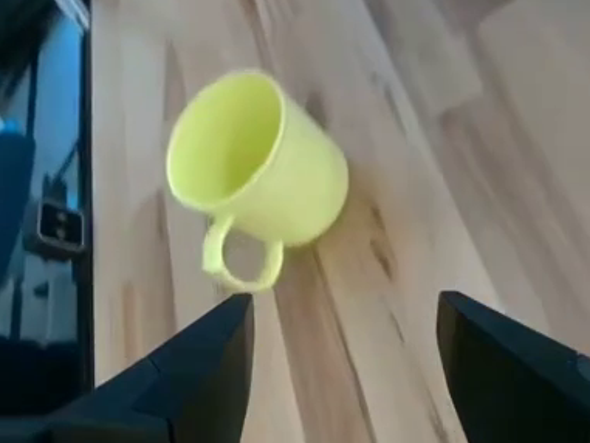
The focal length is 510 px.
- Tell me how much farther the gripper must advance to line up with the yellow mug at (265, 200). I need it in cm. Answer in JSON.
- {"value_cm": 16.7}
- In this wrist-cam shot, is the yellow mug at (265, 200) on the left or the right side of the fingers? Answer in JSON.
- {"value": "left"}
